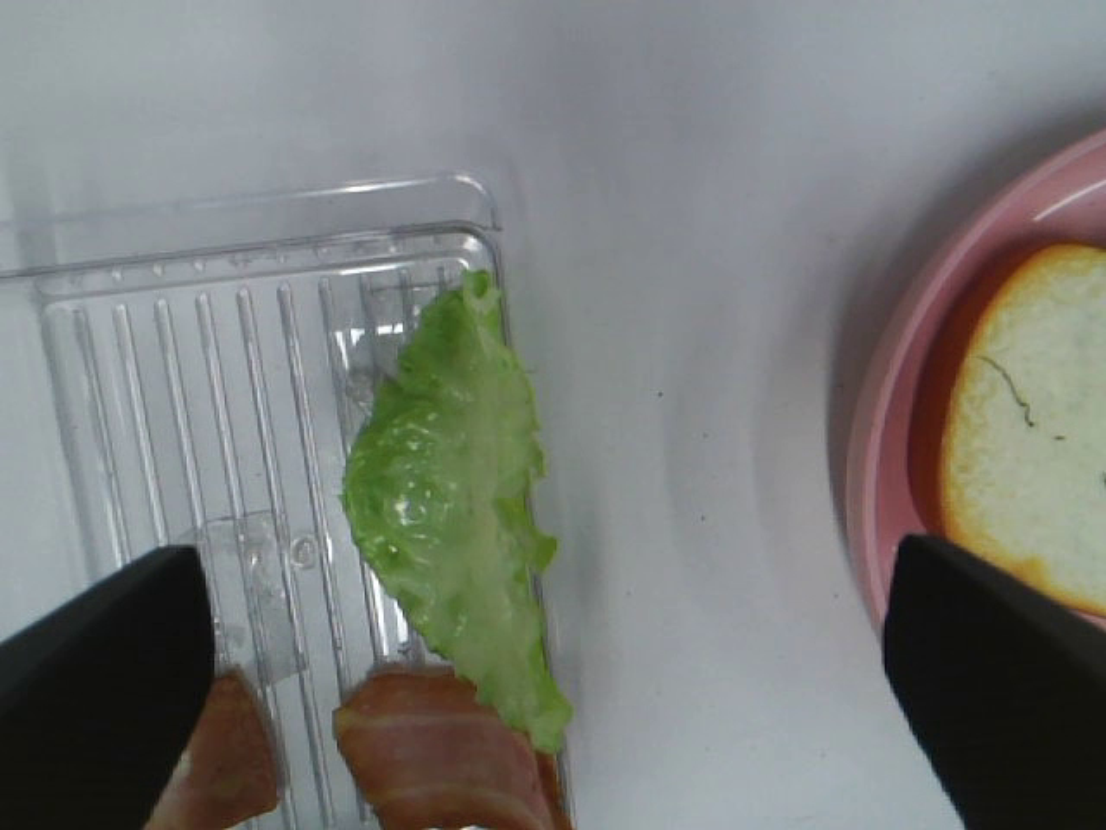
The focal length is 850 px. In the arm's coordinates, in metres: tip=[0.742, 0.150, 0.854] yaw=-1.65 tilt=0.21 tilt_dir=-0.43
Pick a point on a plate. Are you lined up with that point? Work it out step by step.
Plate: pixel (1058, 203)
Spot straight below the gripper: (517, 454)
Gap right in the image ≈ 0.148 m
Gap up in the image ≈ 0.062 m
Image right, in the arm's axes = (cos(yaw), sin(yaw)) = (cos(-1.65), sin(-1.65)) = (-0.079, -0.997)
Image up, in the arm's axes = (-sin(yaw), cos(yaw)) = (0.997, -0.079)
Move = gap right * image right + gap up * image up = 0.148 * (-0.079, -0.997) + 0.062 * (0.997, -0.079) = (0.050, -0.152) m
Target = tip + move = (0.742, 0.150) + (0.050, -0.152) = (0.792, -0.002) m
Distance to move = sqrt(0.050^2 + (-0.152)^2) = 0.160 m
Lined up (within 0.02 m)? 0.160 >= 0.02, so no
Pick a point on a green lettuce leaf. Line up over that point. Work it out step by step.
Green lettuce leaf: pixel (443, 466)
Spot straight below the gripper: (517, 454)
Gap right in the image ≈ -0.018 m
Gap up in the image ≈ -0.010 m
Image right, in the arm's axes = (cos(yaw), sin(yaw)) = (cos(-1.65), sin(-1.65)) = (-0.079, -0.997)
Image up, in the arm's axes = (-sin(yaw), cos(yaw)) = (0.997, -0.079)
Move = gap right * image right + gap up * image up = -0.018 * (-0.079, -0.997) + (-0.010) * (0.997, -0.079) = (-0.009, 0.019) m
Target = tip + move = (0.742, 0.150) + (-0.009, 0.019) = (0.733, 0.169) m
Distance to move = sqrt((-0.009)^2 + 0.019^2) = 0.021 m
Lined up before moving (within 0.02 m)? 0.021 >= 0.02, so no
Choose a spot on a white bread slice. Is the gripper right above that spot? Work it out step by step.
White bread slice: pixel (1023, 436)
Spot straight below the gripper: (517, 454)
Gap right in the image ≈ 0.135 m
Gap up in the image ≈ 0.001 m
Image right, in the arm's axes = (cos(yaw), sin(yaw)) = (cos(-1.65), sin(-1.65)) = (-0.079, -0.997)
Image up, in the arm's axes = (-sin(yaw), cos(yaw)) = (0.997, -0.079)
Move = gap right * image right + gap up * image up = 0.135 * (-0.079, -0.997) + 0.001 * (0.997, -0.079) = (-0.010, -0.135) m
Target = tip + move = (0.742, 0.150) + (-0.010, -0.135) = (0.732, 0.015) m
Distance to move = sqrt((-0.010)^2 + (-0.135)^2) = 0.135 m
Lined up (within 0.02 m)? 0.135 >= 0.02, so no
